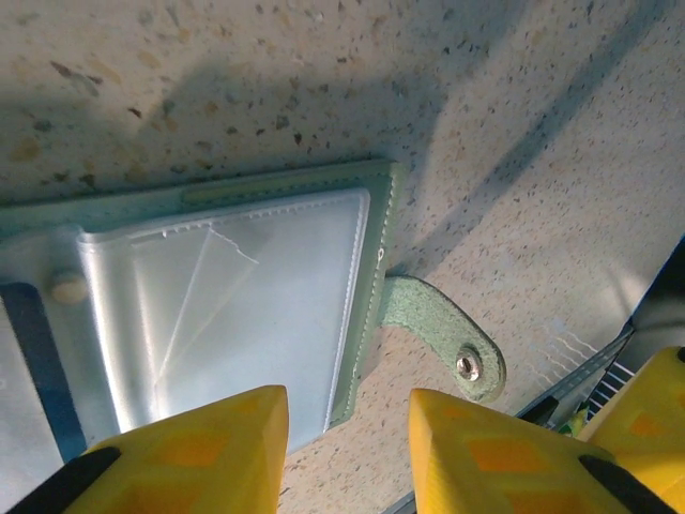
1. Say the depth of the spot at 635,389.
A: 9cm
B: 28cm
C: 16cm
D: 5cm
A
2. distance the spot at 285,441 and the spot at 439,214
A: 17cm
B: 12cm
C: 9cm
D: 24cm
C
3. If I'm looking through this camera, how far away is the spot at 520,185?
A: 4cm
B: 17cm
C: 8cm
B
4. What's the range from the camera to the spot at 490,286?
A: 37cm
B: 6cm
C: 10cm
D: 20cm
D
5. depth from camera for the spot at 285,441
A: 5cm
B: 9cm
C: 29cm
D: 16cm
B
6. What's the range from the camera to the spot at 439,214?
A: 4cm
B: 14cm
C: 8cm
B
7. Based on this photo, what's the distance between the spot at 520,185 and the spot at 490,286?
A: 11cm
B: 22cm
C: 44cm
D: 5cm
D
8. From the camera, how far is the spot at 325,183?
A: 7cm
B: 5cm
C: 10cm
C
